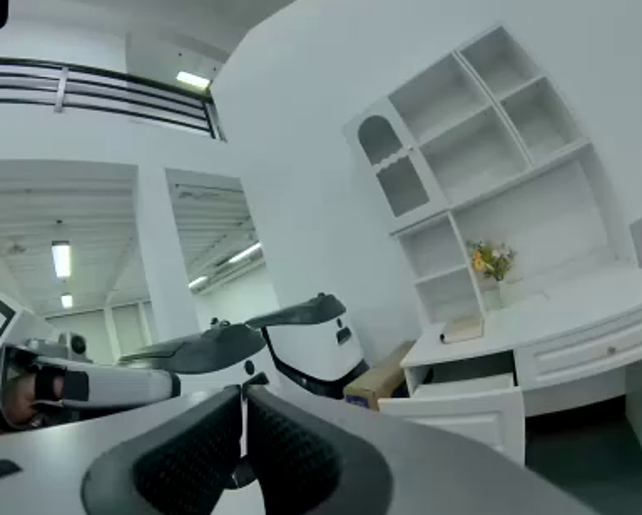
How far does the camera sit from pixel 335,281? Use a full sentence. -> From the lens, pixel 335,281 is about 1.86 m away.
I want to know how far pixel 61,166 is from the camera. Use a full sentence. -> The scene depth at pixel 61,166 is 1.08 m.
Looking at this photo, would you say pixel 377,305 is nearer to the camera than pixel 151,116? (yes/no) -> Yes.
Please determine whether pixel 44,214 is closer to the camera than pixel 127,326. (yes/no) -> Yes.
